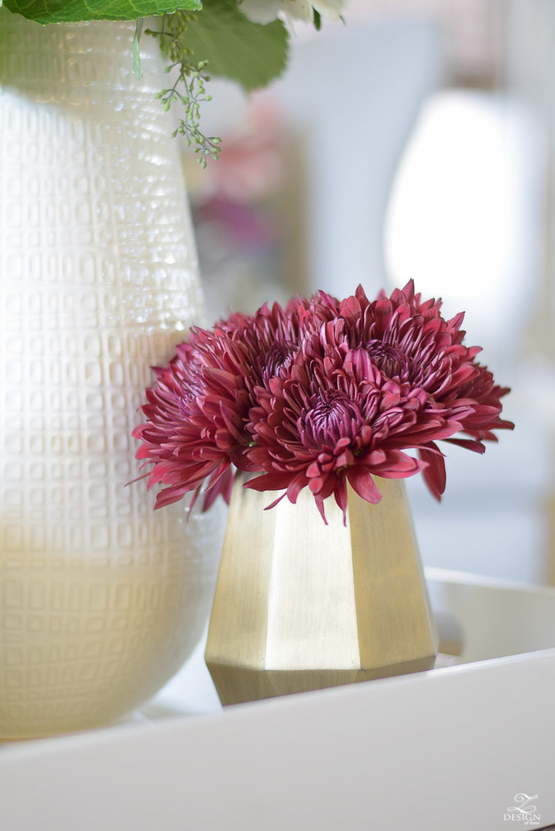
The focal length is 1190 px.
Could you estimate how far the seeded eucalyptus sprig located at (185, 82) is from the camera?
(A) 0.32 meters
(B) 0.50 meters
-> (B) 0.50 meters
Could you estimate how far the spot at (4, 68) is from the camera?
(A) 1.55 meters
(B) 0.88 meters
(C) 0.50 meters
(D) 0.28 meters
-> (C) 0.50 meters
Could you estimate how far the flower bouquet located at (326, 455) is from the camera?
(A) 1.14 meters
(B) 1.87 meters
(C) 0.70 meters
(D) 0.43 meters
-> (D) 0.43 meters
Could you estimate how far the faceted gold vase located at (318, 595) is from the camera?
(A) 0.22 meters
(B) 0.46 meters
-> (B) 0.46 meters
Could you estimate how far the spot at (334, 579) is from the camera?
(A) 0.46 meters
(B) 0.89 meters
-> (A) 0.46 meters
Could you estimate how far the spot at (254, 371) is from the camera?
(A) 0.47 meters
(B) 0.80 meters
(C) 0.27 meters
-> (A) 0.47 meters
Quick one: depth of the spot at (311, 564)?
(A) 0.46 meters
(B) 0.93 meters
(C) 0.23 meters
(D) 0.11 meters
-> (A) 0.46 meters
What's the 3D distance the faceted gold vase located at (318, 595) to the flower bouquet located at (326, 455)?
(A) 0.06 meters
(B) 0.03 meters
-> (A) 0.06 meters
